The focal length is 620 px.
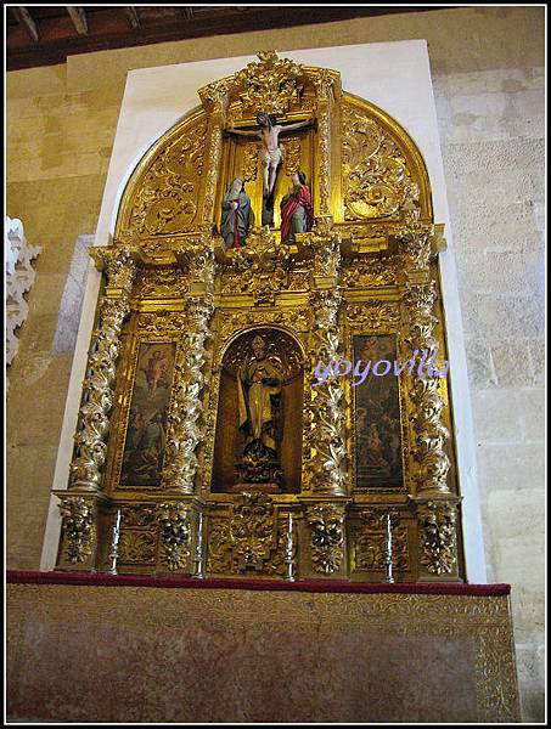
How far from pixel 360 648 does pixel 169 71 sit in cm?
729

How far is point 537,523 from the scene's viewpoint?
5629mm

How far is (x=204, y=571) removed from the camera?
223 inches

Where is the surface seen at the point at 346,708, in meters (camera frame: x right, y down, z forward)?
(0.42, 2.07, 3.71)

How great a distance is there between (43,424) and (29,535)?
1193mm

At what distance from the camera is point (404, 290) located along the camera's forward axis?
251 inches

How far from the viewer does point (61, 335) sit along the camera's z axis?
24.0 feet

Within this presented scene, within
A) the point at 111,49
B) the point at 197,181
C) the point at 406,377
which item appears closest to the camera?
the point at 406,377

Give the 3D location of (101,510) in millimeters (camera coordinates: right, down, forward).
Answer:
(-1670, 1407, 5949)

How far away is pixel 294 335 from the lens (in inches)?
255

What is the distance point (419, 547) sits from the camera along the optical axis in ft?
17.5

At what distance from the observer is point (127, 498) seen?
598 cm

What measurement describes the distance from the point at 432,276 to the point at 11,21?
25.1 feet

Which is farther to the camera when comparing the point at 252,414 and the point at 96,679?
the point at 252,414

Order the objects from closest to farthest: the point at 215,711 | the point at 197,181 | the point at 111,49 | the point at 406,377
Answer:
1. the point at 215,711
2. the point at 406,377
3. the point at 197,181
4. the point at 111,49

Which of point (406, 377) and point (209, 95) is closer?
point (406, 377)

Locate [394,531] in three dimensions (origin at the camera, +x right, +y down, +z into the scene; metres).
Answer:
(1.07, 1.50, 5.54)

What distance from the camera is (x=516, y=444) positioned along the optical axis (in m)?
5.91

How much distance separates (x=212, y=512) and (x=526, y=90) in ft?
20.3

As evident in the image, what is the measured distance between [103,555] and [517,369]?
4.41 metres

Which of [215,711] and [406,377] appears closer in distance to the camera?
[215,711]

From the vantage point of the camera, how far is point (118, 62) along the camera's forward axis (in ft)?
29.0

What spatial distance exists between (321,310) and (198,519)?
2.38m
